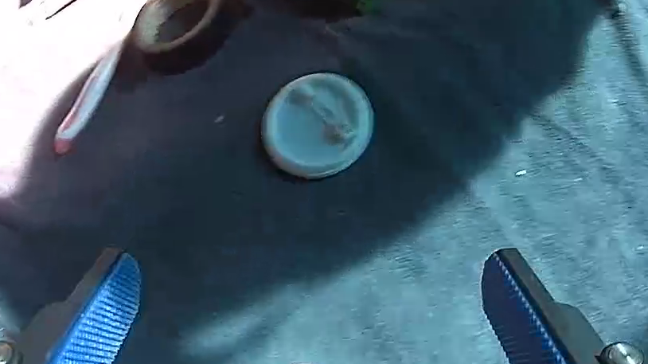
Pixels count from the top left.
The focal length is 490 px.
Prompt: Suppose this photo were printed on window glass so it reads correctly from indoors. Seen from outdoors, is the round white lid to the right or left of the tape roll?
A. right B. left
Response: B. left

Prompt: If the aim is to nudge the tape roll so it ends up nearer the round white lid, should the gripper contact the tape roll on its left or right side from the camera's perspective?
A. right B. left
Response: B. left

